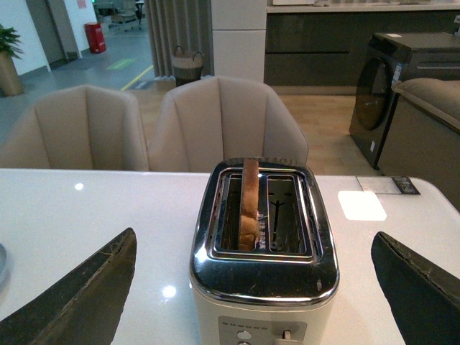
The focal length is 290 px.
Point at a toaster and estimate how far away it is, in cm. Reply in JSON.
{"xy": [266, 295], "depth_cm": 25.5}
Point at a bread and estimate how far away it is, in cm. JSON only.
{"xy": [248, 233], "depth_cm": 31.7}
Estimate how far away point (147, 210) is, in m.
0.64
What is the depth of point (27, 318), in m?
0.06
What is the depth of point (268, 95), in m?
0.90
